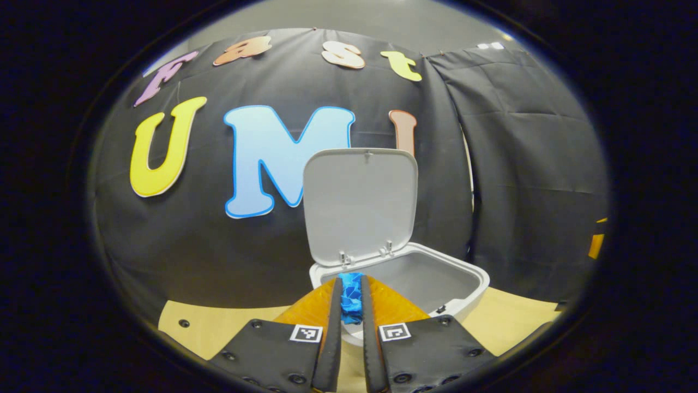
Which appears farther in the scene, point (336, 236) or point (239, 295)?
point (239, 295)

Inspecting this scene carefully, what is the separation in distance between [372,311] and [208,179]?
0.476 meters

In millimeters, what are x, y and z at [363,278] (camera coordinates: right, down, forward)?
(11, 70, 129)

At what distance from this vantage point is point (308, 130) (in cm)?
43.7

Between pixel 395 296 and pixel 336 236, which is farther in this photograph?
pixel 336 236

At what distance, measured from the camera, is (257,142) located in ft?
1.232

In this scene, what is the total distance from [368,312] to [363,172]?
0.239 metres

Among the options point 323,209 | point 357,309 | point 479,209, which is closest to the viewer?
point 357,309

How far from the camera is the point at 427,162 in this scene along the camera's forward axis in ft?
2.125

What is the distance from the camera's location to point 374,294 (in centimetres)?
10.4

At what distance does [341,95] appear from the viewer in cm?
46.9

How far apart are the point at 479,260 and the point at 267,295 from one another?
80.6 cm

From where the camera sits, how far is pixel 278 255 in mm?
441

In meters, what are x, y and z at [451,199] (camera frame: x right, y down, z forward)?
(0.404, -0.015, 0.614)

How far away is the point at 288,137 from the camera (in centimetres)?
41.2

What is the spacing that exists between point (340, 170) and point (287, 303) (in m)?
0.530

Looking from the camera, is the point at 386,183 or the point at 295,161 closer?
the point at 386,183

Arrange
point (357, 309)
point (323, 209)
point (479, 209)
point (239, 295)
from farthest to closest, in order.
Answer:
1. point (479, 209)
2. point (239, 295)
3. point (323, 209)
4. point (357, 309)

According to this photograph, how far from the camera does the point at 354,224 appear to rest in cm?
29.8

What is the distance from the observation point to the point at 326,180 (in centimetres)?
26.1

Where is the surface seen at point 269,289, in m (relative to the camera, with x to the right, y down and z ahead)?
(-0.253, 0.310, 0.443)

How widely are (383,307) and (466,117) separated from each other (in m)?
0.793

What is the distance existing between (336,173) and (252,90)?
1.384ft
